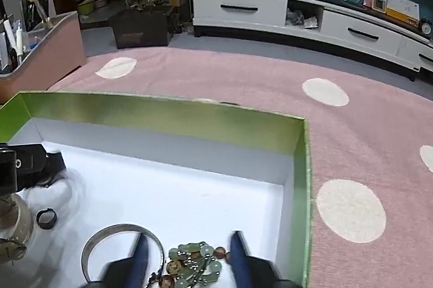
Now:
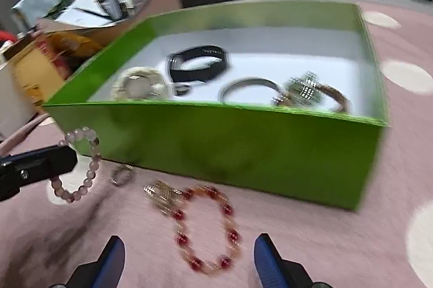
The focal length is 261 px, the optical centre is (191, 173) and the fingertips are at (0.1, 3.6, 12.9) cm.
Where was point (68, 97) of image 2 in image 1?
out of view
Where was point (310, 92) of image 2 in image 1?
[199, 266]
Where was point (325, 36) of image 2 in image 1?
[246, 155]
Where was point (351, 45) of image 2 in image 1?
[282, 170]
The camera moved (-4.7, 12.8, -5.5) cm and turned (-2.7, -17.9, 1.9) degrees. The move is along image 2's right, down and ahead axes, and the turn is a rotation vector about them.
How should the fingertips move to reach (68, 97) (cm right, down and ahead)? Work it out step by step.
Same point in image 1: out of view, so can't triangulate
Depth by eye ≈ 24.4 cm
Right of the camera ≈ -12.9 cm
Down from the camera ≈ -8.0 cm
Offset = (right, down, depth) − fingertips = (-12.9, -8.0, 24.4) − (0.1, 3.6, 12.9) = (-13.0, -11.6, 11.5) cm
If I closed now, would that point be between the fingertips? no
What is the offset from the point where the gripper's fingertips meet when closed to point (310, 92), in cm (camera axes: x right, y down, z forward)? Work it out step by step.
Same point in image 1: (199, 266)
Lens distortion: too large to triangulate
Depth by eye ≈ 20.3 cm
Right of the camera ≈ 10.4 cm
Down from the camera ≈ -7.1 cm
Offset = (right, down, depth) − fingertips = (10.4, -7.1, 20.3) − (0.1, 3.6, 12.9) = (10.3, -10.7, 7.4) cm
If I closed now, would that point be between the fingertips? no
